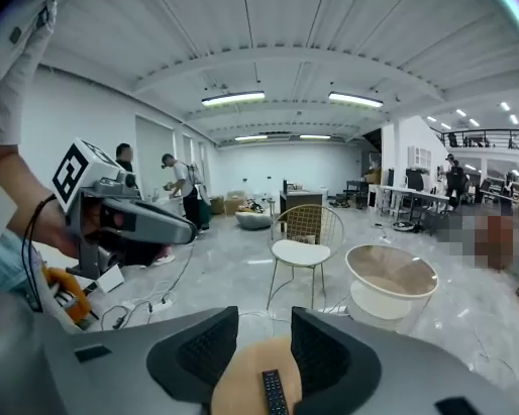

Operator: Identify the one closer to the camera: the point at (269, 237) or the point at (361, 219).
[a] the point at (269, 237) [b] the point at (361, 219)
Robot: [a]
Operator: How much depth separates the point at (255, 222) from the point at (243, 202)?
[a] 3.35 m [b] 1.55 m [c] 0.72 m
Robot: [b]
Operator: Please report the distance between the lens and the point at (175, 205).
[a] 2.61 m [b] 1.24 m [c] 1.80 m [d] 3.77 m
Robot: [a]
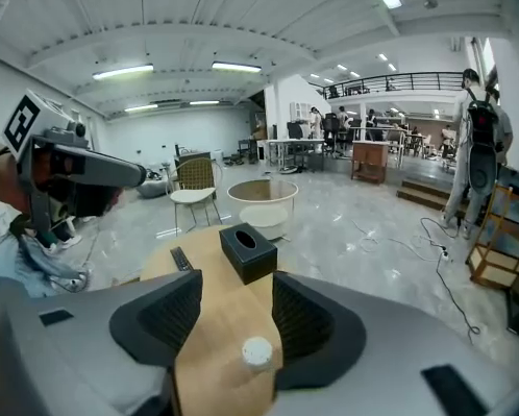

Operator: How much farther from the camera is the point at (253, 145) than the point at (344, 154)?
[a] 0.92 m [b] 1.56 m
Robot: [b]
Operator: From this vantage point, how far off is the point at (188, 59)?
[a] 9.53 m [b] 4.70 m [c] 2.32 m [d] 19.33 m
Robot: [c]
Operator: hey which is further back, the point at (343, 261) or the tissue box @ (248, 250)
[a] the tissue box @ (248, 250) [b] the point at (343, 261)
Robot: [b]
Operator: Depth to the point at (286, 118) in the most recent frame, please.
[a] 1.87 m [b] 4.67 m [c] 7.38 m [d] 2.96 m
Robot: [b]
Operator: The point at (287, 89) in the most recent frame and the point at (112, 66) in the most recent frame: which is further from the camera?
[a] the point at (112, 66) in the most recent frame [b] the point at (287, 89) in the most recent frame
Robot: [b]
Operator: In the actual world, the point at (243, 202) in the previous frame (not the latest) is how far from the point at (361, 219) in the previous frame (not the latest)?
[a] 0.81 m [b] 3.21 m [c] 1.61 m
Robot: [b]
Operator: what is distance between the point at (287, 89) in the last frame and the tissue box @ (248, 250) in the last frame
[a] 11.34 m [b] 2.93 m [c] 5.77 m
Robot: [c]
